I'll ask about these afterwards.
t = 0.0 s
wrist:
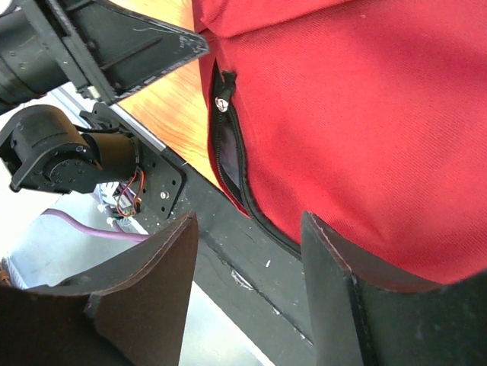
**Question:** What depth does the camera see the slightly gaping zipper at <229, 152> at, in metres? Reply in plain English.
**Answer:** 0.286 m.

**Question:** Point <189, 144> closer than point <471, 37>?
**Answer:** No.

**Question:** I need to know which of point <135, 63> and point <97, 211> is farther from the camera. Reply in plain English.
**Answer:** Point <97, 211> lies farther out.

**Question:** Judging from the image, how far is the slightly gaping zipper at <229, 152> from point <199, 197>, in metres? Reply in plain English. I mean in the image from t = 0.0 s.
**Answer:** Around 0.117 m, point to point.

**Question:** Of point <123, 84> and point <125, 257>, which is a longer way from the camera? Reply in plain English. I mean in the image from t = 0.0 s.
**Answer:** Point <123, 84> is deeper.

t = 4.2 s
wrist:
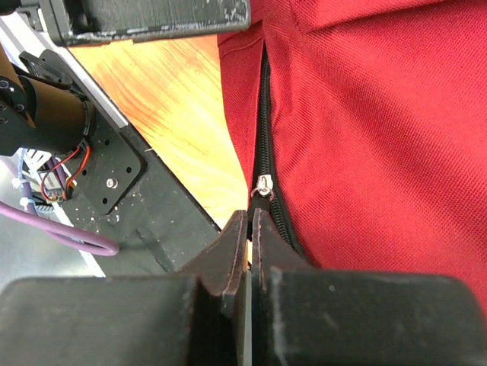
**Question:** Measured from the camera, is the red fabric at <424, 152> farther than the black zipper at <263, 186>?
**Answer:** No.

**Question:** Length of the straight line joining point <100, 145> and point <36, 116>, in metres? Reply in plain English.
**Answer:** Straight line: 0.063 m.

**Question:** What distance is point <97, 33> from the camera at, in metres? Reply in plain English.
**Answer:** Close to 0.143 m.

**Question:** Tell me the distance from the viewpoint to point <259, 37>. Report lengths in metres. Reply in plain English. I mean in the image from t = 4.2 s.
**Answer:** The depth is 0.233 m.

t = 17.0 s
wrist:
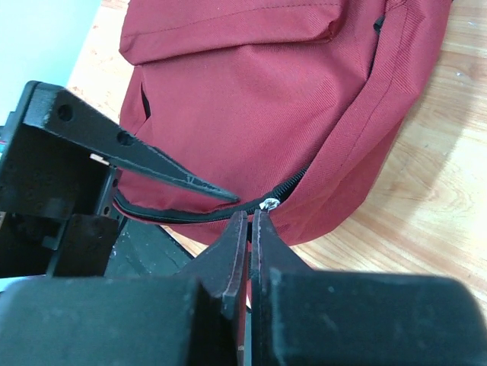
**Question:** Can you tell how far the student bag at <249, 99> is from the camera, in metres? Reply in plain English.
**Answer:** About 0.267 m.

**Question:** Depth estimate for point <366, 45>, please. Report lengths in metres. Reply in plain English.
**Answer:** It's about 0.238 m away.

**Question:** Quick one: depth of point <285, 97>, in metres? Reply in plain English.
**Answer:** Roughly 0.249 m.

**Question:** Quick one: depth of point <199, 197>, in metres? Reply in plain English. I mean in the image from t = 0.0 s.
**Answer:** About 0.388 m from the camera.

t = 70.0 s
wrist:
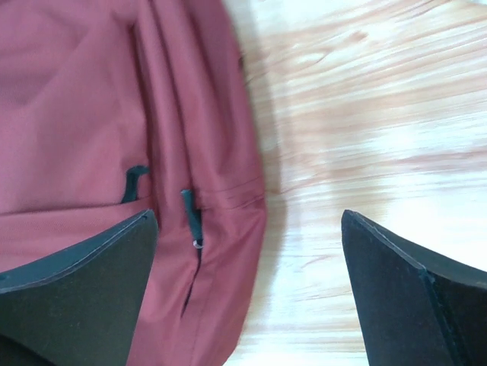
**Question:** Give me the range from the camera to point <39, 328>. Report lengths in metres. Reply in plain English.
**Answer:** About 0.069 m from the camera.

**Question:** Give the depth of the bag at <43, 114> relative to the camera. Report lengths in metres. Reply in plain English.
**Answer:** 0.246 m, roughly.

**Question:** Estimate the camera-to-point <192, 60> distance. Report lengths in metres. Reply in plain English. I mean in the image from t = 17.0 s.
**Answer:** Somewhere near 0.304 m.

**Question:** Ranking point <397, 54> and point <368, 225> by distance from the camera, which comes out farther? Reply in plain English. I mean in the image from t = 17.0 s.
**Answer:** Point <368, 225>, it's more distant.

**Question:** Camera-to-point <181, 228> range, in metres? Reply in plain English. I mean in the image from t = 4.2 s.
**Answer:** 0.287 m or so.

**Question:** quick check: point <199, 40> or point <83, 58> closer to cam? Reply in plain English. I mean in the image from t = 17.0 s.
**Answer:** Point <199, 40>, I think.

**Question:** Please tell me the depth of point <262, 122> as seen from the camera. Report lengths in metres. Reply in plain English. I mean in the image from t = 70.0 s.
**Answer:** 0.304 m or so.

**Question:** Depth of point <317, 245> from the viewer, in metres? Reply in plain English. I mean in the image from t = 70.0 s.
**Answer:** I'd say 0.285 m.

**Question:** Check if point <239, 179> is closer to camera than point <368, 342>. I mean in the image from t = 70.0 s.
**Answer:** No.

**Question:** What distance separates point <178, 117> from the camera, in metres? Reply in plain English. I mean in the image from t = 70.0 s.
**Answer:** Looks like 0.261 m.

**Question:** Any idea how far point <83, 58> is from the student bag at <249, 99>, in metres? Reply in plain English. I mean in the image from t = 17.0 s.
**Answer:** Around 0.490 m.

